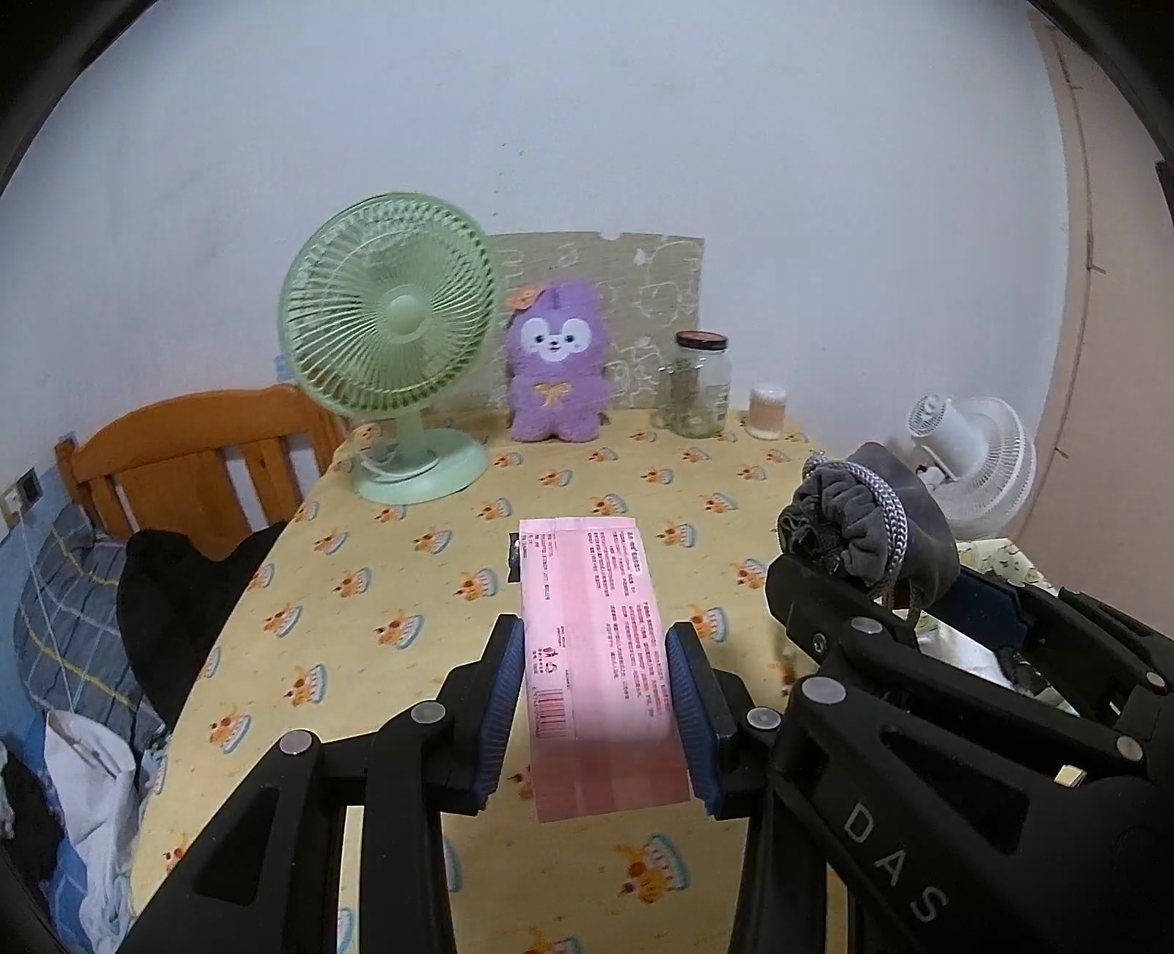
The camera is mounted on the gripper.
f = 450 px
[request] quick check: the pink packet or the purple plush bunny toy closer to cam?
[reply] the pink packet
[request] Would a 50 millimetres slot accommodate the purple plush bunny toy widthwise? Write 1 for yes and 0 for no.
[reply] 0
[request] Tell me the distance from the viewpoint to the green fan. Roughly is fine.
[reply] I'd say 323 millimetres.
